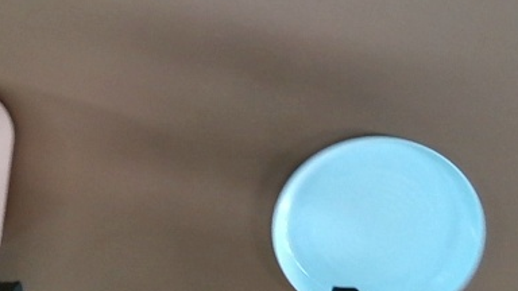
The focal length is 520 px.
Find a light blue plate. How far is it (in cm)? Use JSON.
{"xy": [379, 217], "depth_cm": 48.0}
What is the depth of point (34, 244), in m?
0.536
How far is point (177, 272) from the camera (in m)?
0.524
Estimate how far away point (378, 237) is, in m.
0.485
